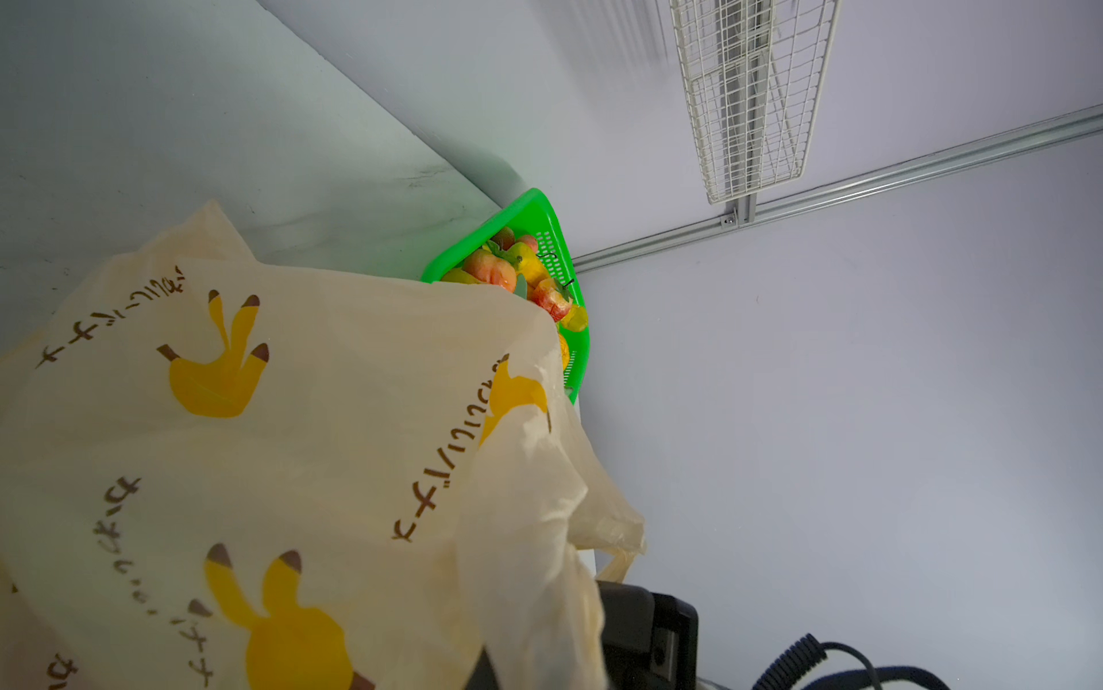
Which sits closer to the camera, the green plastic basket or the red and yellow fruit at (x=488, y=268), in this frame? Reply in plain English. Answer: For the green plastic basket versus the red and yellow fruit at (x=488, y=268), closer to the camera is the red and yellow fruit.
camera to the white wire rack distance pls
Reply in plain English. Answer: Measured from the camera, the white wire rack is 434 millimeters away.
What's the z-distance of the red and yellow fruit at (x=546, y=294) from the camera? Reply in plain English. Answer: The red and yellow fruit at (x=546, y=294) appears at a camera distance of 522 millimeters.
